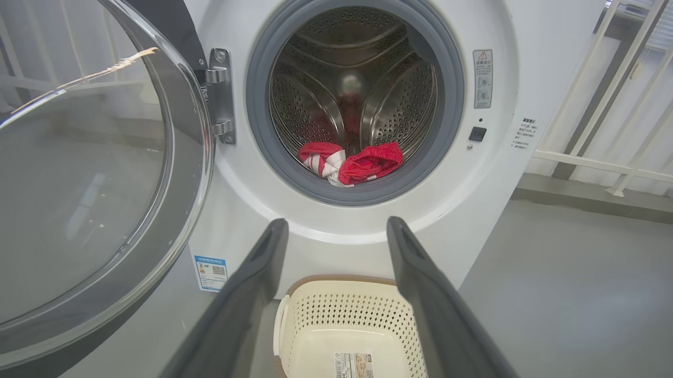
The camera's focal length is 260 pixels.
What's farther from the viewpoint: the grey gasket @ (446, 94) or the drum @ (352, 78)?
The drum.
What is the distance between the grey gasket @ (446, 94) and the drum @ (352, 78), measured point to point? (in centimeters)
About 37.1 cm.
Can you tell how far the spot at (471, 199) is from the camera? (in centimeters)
About 44.7 cm.
